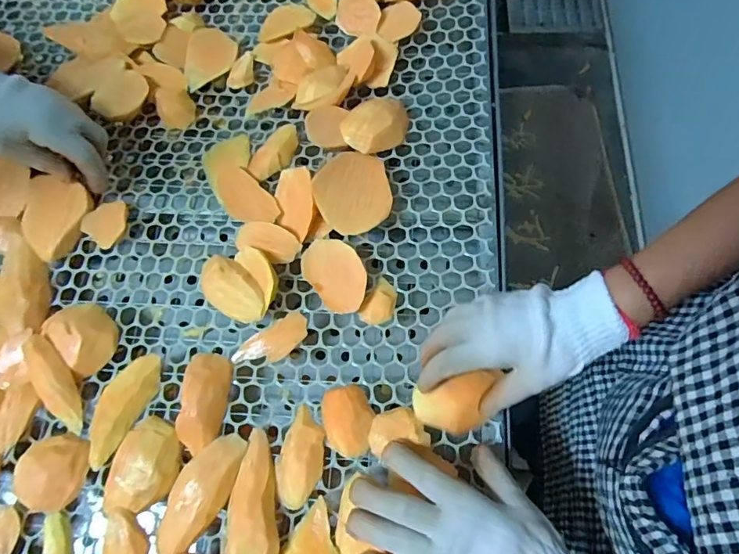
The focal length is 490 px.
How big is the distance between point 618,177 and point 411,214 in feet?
3.729

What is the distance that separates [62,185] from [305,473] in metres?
0.396

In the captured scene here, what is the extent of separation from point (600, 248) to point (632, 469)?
1111mm

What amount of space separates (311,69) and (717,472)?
0.545 m

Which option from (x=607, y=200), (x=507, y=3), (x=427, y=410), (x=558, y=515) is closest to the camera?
(x=427, y=410)

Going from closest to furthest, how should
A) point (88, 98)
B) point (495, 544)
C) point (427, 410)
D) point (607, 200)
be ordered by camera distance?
point (495, 544), point (427, 410), point (88, 98), point (607, 200)

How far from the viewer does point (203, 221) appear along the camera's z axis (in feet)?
1.755

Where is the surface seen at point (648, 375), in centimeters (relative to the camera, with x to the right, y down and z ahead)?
(21.5, 7.6, 36.7)

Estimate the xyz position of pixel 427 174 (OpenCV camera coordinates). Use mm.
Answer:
(64, -111, 530)

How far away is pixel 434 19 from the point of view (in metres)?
0.619

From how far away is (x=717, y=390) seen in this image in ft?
0.784

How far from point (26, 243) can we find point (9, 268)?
29 millimetres

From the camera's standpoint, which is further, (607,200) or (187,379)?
(607,200)

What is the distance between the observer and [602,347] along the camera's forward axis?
35.9 centimetres

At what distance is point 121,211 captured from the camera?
1.717 ft

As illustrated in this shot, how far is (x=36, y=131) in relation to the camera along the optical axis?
47.4 centimetres

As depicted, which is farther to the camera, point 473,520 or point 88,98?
point 88,98

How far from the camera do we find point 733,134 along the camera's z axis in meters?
1.300

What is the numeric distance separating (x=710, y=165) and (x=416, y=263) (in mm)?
1266

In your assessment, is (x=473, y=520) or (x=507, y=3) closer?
(x=473, y=520)

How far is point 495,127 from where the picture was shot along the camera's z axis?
0.551 metres

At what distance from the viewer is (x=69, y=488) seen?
439 mm

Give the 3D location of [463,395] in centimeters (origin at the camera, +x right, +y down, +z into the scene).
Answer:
(8.2, 10.3, 42.0)
